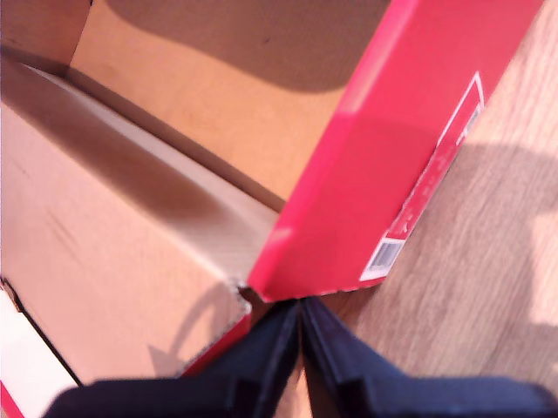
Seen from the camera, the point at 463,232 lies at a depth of 0.180 metres.
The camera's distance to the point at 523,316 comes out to 0.165 metres.
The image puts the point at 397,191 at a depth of 0.137 metres.
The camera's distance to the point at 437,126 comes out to 0.135 metres.
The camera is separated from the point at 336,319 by 0.107 metres.
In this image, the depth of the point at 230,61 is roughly 0.251 metres.
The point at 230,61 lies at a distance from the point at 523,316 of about 0.213 metres.
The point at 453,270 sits 0.181 metres from the camera.
